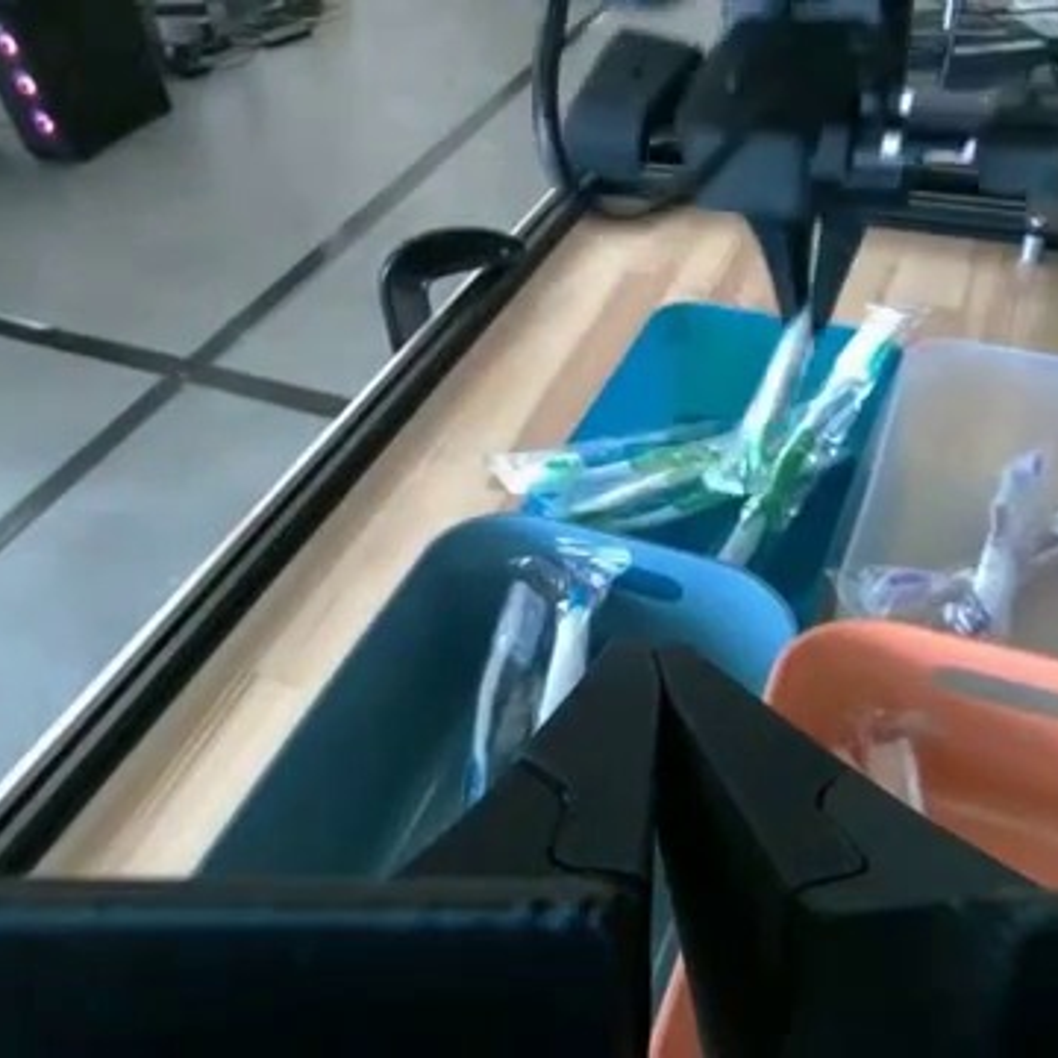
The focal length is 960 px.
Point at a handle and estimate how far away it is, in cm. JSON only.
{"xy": [454, 251], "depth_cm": 62.3}
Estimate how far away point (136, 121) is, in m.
3.292
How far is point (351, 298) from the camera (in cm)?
233.8
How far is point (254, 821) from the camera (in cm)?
30.0
